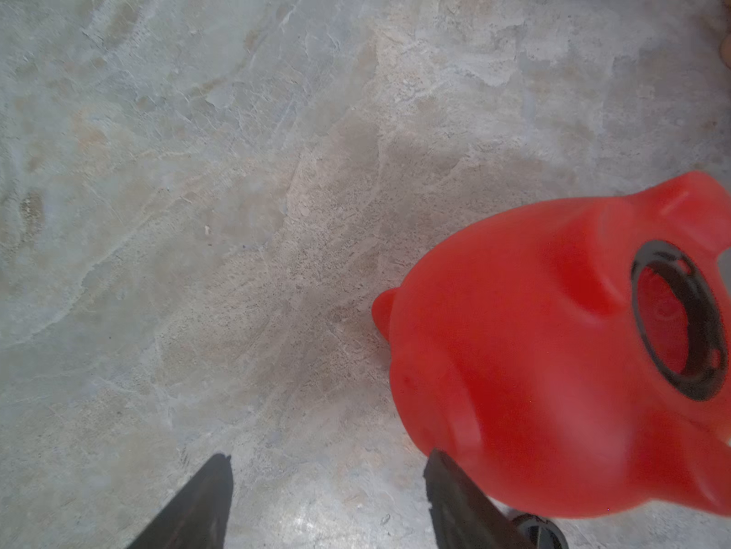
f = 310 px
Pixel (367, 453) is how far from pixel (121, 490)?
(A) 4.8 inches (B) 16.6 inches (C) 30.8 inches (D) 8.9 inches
(A) 4.8 inches
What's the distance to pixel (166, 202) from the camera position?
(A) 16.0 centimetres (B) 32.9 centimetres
(A) 16.0 centimetres
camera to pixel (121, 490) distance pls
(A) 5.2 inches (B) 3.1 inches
(A) 5.2 inches
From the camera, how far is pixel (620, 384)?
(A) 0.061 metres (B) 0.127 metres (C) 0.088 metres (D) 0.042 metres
(C) 0.088 metres
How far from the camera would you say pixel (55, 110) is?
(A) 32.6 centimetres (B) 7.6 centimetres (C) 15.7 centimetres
(C) 15.7 centimetres
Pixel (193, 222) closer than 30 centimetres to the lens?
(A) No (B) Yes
(B) Yes
